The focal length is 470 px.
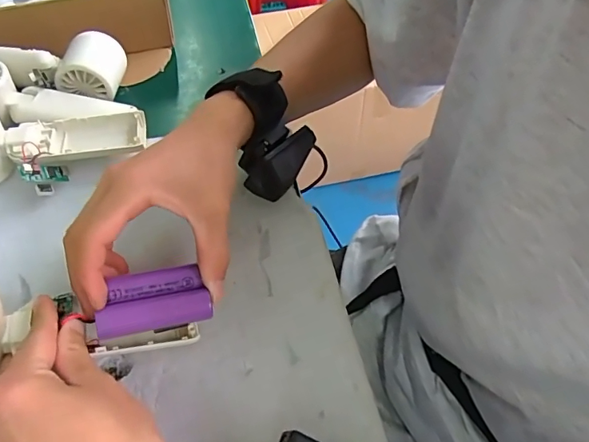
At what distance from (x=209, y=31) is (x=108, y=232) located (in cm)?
37.2

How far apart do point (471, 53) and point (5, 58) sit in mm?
379

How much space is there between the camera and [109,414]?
0.632 ft

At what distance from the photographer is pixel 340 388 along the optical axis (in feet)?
0.916

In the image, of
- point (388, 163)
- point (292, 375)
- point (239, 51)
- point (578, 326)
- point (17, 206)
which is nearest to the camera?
point (578, 326)

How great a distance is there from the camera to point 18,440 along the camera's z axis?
177mm

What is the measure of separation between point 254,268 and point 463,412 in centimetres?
18.0

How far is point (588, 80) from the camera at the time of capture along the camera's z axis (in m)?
0.209

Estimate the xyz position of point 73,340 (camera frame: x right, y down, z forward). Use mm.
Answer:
(-116, 62, 234)

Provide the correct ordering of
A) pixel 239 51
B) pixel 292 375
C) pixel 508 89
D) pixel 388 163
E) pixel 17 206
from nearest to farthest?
pixel 508 89
pixel 292 375
pixel 17 206
pixel 239 51
pixel 388 163

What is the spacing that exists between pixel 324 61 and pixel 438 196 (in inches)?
5.19

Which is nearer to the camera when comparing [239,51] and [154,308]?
[154,308]

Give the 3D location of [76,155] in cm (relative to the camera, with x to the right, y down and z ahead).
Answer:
(-16.8, -5.0, 33.5)

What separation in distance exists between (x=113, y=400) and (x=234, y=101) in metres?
0.199

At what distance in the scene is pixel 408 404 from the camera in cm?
40.5

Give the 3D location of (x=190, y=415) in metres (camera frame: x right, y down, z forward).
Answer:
(-0.060, 0.109, 0.266)

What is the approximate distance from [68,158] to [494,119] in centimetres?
28.7

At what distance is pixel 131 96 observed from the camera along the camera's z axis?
439mm

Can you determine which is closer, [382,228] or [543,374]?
[543,374]

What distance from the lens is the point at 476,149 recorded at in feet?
0.904

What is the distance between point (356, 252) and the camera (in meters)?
0.556

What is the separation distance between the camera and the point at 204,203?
27.2cm

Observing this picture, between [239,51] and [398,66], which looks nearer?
[398,66]
